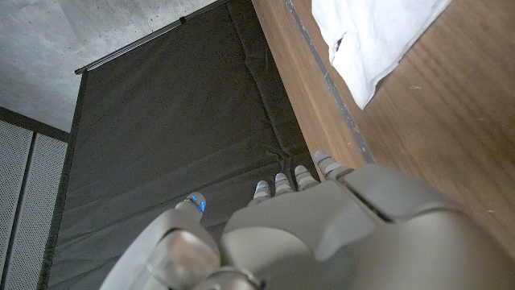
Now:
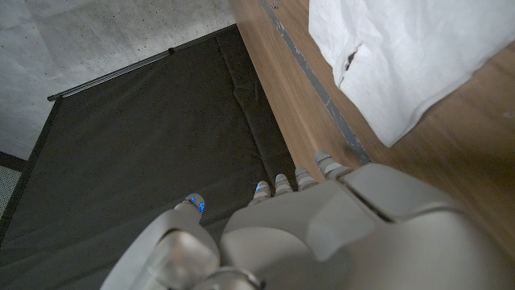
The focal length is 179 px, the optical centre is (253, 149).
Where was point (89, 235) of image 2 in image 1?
[132, 187]
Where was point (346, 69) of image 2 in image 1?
[336, 50]
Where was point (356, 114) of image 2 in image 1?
[344, 85]
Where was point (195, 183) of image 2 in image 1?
[214, 146]
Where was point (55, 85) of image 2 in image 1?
[79, 59]
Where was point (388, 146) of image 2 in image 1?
[361, 108]
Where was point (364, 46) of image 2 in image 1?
[347, 35]
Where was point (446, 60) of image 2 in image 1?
[384, 53]
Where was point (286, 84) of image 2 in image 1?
[294, 56]
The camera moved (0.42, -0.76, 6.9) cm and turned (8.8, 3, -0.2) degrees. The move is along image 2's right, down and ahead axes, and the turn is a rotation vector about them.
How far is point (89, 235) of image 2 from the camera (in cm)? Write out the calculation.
Match in image 1: (132, 187)
Lens distortion: small, but non-square pixels can throw off triangulation
Estimated depth: about 45.8 cm
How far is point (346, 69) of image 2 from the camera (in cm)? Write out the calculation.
Match in image 1: (336, 50)
Lens distortion: small, but non-square pixels can throw off triangulation
Estimated depth: about 15.5 cm
